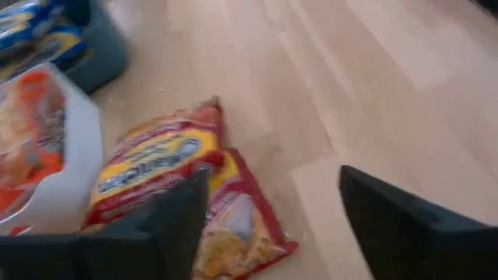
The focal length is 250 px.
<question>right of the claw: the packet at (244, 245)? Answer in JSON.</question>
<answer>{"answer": false}</answer>
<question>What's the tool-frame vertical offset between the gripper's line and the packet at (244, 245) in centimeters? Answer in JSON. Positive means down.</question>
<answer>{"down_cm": 6.9}</answer>
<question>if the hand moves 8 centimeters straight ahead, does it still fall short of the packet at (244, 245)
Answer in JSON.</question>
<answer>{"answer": false}</answer>
